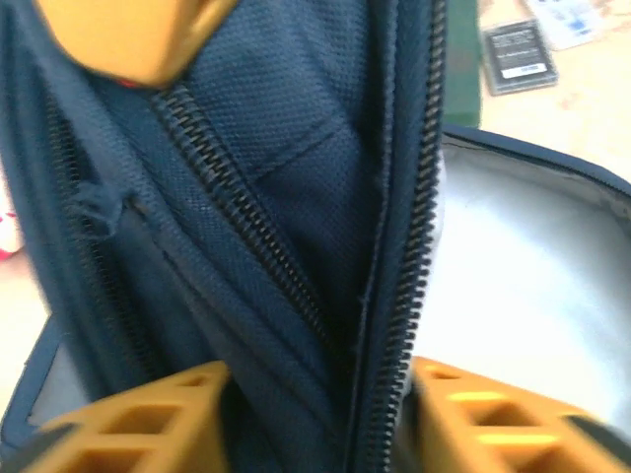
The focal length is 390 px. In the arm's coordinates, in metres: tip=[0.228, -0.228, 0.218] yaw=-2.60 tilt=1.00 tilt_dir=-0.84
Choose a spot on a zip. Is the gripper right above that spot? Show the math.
Zip: pixel (207, 157)
Where the gripper would land: (314, 374)
Error right in the picture ≈ -0.003 m
Error up in the picture ≈ 0.025 m
Picture right, in the arm's axes = (cos(yaw), sin(yaw)) = (cos(-2.60), sin(-2.60)) = (-0.857, -0.516)
Picture up, in the arm's axes = (-sin(yaw), cos(yaw)) = (0.516, -0.857)
Move = error right · picture right + error up · picture up = -0.003 · (-0.857, -0.516) + 0.025 · (0.516, -0.857) = (0.015, -0.020) m
New position = tip + move = (0.228, -0.228) + (0.015, -0.020) = (0.243, -0.248) m
Distance to move = √(0.015² + (-0.020)²) = 0.025 m
Lined up (within 0.02 m)? 0.025 ≥ 0.02, so no
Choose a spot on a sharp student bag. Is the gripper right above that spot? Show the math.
Sharp student bag: pixel (231, 202)
Where the gripper would land: (314, 374)
Error right in the picture ≈ -0.002 m
Error up in the picture ≈ 0.021 m
Picture right, in the arm's axes = (cos(yaw), sin(yaw)) = (cos(-2.60), sin(-2.60)) = (-0.857, -0.516)
Picture up, in the arm's axes = (-sin(yaw), cos(yaw)) = (0.516, -0.857)
Move = error right · picture right + error up · picture up = -0.002 · (-0.857, -0.516) + 0.021 · (0.516, -0.857) = (0.013, -0.017) m
New position = tip + move = (0.228, -0.228) + (0.013, -0.017) = (0.241, -0.245) m
Distance to move = √(0.013² + (-0.017)²) = 0.021 m
Lined up (within 0.02 m)? 0.021 ≥ 0.02, so no
